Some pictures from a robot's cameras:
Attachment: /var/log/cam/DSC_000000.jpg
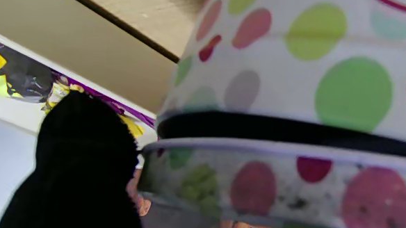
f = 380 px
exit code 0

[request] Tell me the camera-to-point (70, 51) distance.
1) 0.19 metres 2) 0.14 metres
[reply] 1
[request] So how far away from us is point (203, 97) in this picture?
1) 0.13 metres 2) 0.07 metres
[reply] 2
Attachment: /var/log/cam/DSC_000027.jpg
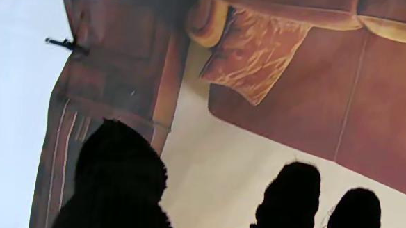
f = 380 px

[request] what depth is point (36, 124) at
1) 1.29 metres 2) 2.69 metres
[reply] 1
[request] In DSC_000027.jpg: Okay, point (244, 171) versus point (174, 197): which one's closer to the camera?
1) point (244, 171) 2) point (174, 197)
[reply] 1
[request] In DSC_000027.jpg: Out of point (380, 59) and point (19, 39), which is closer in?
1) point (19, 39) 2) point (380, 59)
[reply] 2
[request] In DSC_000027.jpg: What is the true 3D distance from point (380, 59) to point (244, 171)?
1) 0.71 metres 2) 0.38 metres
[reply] 2
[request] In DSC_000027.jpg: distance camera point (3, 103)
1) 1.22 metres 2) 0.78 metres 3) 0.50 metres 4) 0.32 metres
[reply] 1
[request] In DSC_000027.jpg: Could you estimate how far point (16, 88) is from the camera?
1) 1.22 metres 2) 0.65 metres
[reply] 1
